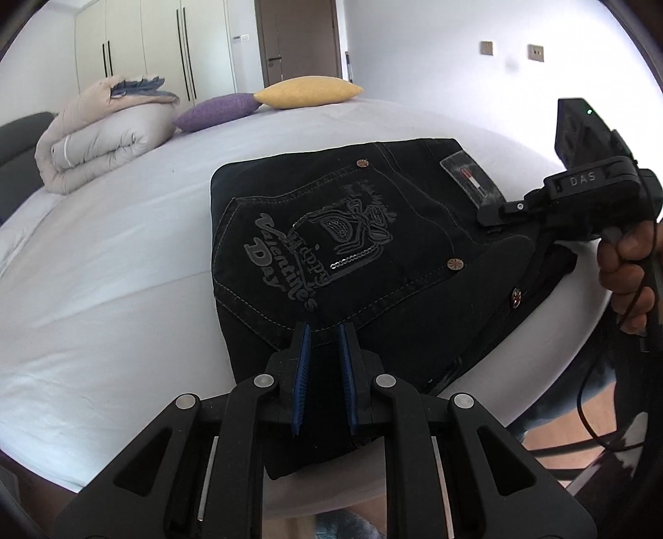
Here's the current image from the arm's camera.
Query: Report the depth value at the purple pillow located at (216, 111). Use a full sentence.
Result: The depth of the purple pillow located at (216, 111) is 0.63 metres.
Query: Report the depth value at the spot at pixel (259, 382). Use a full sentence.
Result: The depth of the spot at pixel (259, 382) is 0.07 metres.
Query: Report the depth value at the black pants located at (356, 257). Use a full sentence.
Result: The depth of the black pants located at (356, 257) is 0.16 metres.
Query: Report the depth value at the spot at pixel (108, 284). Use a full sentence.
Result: The depth of the spot at pixel (108, 284) is 0.20 metres.
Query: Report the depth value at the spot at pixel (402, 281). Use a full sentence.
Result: The depth of the spot at pixel (402, 281) is 0.15 metres.
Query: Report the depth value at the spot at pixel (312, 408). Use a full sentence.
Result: The depth of the spot at pixel (312, 408) is 0.10 metres.
